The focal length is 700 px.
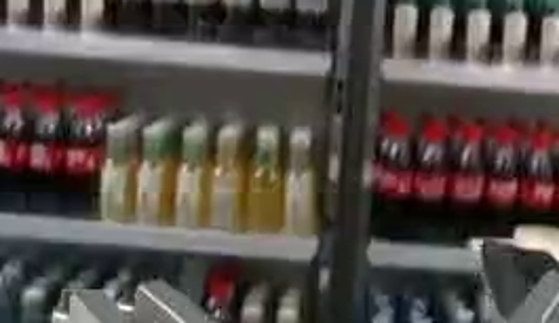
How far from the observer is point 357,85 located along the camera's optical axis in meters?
1.231

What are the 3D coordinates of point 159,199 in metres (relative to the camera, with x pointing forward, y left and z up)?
(1.400, 0.233, -0.072)

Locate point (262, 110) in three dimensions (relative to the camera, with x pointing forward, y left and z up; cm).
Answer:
(171.0, 3.8, 12.5)

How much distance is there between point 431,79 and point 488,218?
303 millimetres

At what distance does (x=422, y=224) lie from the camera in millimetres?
1389

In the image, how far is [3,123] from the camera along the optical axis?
4.657 ft

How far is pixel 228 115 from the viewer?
5.593 feet

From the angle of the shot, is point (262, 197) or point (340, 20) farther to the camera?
point (262, 197)

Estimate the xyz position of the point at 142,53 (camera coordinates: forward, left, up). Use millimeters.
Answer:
(1365, 263, 209)

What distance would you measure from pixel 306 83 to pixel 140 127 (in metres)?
0.444

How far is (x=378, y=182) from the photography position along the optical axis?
53.50 inches

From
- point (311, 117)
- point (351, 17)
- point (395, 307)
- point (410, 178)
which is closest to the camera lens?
point (351, 17)

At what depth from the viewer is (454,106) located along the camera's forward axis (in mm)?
1603

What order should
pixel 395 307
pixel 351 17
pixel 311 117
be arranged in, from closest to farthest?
pixel 351 17 → pixel 395 307 → pixel 311 117

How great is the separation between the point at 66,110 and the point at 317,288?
61.3 centimetres

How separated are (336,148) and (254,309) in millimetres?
381

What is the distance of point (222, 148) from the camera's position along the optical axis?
1397mm

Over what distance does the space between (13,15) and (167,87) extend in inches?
15.81

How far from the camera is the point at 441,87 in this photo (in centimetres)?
159.6

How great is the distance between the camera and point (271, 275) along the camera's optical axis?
1.592 metres

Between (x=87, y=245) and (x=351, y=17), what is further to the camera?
(x=87, y=245)

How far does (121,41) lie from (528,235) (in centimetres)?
82.8

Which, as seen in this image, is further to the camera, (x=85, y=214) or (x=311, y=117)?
(x=311, y=117)
